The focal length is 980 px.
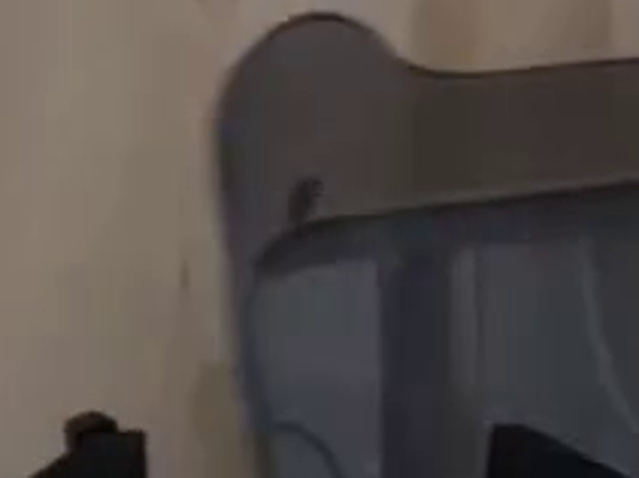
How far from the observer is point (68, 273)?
236mm

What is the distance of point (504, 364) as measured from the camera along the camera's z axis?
244 millimetres

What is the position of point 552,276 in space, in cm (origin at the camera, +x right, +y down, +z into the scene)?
(5.8, 1.0, 25.3)

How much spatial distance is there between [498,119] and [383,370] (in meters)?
0.076

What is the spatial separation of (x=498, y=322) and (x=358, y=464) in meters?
0.051

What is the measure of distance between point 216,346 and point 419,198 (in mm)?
64

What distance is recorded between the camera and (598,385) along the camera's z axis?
0.810ft

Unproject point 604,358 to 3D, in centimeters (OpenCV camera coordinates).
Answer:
(7.1, 3.0, 25.0)

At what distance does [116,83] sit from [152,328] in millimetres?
67

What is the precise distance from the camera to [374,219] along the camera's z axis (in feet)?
0.820

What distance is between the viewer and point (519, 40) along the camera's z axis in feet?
0.909

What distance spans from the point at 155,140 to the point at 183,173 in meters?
0.011

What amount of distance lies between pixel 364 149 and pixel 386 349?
53 mm

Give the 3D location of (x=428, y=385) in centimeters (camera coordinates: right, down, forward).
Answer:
(2.6, 3.6, 23.8)

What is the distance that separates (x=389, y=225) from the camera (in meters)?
0.250

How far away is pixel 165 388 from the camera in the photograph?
0.756ft

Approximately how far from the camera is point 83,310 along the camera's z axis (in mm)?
233

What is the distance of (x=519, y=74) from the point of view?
0.272 metres
